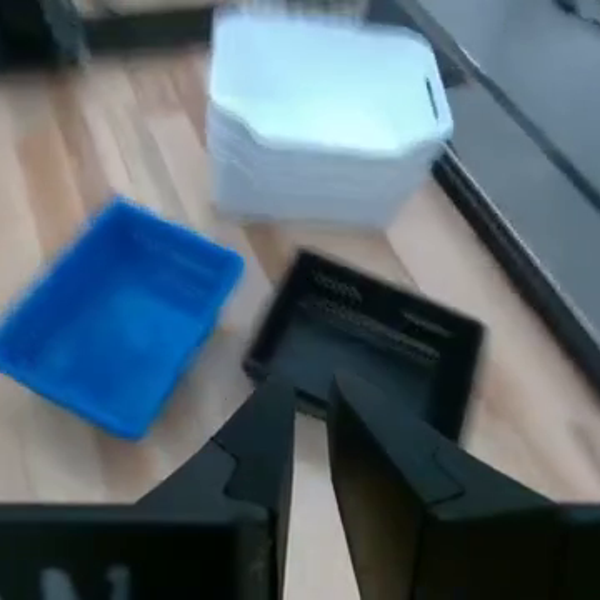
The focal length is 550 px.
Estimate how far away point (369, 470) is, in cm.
7.8
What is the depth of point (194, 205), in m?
0.51
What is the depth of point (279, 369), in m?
0.43
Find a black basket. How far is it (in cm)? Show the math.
Position in the image: (369, 334)
Opposite edges: (269, 312), (473, 372)
Size in the image = sqrt((473 - 269)^2 + (372 - 312)^2) = 213 px
Physical size: about 16.3 cm
Distance = focal length * physical size / size in the image = 550 * 16.3 / 213 = 42.1 cm
